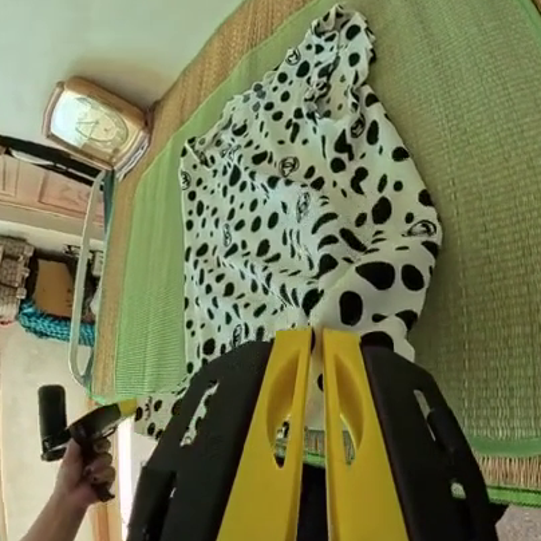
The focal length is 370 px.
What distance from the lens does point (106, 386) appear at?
1.14 meters

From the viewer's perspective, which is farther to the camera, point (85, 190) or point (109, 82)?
point (85, 190)

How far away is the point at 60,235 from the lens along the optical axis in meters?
2.40

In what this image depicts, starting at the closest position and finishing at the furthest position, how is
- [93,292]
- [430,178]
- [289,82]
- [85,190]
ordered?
1. [430,178]
2. [289,82]
3. [85,190]
4. [93,292]

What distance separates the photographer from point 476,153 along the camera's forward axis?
0.33 metres

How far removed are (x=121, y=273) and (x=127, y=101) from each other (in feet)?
1.99

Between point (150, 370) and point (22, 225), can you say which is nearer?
point (150, 370)

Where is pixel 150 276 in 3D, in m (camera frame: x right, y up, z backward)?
(-0.316, -0.009, -0.974)

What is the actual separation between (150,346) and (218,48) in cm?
78.8

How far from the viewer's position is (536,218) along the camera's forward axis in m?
0.27

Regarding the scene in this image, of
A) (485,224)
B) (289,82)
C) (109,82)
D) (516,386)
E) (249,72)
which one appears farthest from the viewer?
(109,82)

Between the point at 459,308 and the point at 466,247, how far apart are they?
58 mm

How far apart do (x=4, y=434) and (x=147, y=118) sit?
2889mm

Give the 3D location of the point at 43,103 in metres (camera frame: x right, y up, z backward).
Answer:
(-0.841, 0.644, -1.220)

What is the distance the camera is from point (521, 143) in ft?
0.95

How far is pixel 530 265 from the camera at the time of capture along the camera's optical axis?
0.26 metres

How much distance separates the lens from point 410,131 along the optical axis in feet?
1.31

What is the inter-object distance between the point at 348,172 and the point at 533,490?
385 millimetres

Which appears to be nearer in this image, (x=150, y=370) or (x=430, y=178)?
(x=430, y=178)

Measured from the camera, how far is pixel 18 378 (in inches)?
107.51

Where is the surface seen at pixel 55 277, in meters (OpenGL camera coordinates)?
(-1.617, -0.001, -2.612)

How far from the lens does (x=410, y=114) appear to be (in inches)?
15.96

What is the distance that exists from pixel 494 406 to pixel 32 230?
2.76 meters
